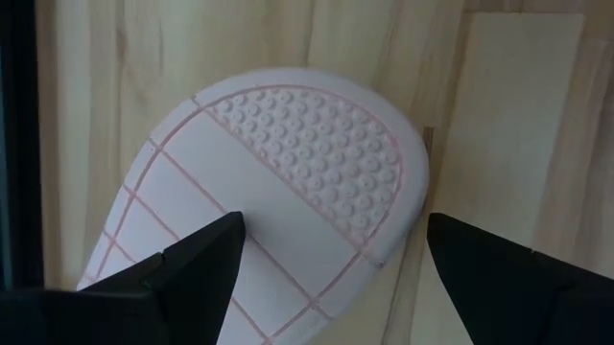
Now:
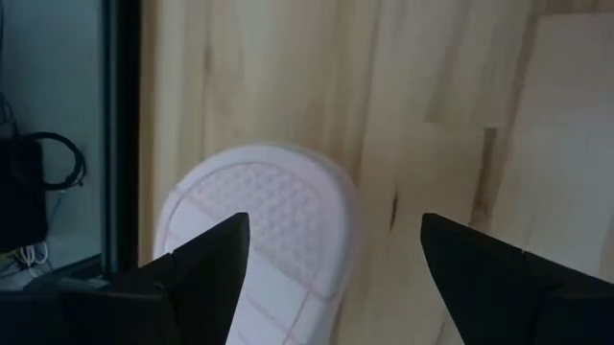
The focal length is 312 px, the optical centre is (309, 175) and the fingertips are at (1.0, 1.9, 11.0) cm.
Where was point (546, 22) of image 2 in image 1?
[479, 19]
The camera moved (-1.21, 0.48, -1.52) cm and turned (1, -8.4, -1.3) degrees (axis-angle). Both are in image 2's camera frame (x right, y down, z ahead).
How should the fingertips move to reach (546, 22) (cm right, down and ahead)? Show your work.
Match in image 1: (479, 19)
Lens distortion: small
With the camera's turn undone = (479, 19) rotated by (-1, 8.4, 1.3) degrees = (546, 15)
Shift in y = 15 - 22 = -7 px, too small to triangulate
Depth by eye ≈ 13.7 cm
Right of the camera ≈ 10.6 cm
Down from the camera ≈ -6.8 cm
Offset = (right, down, depth) - fingertips = (10.6, -6.8, 13.7) - (1.0, 1.9, 11.0) = (9.6, -8.7, 2.7) cm
Would the fingertips close on that exact spot? no
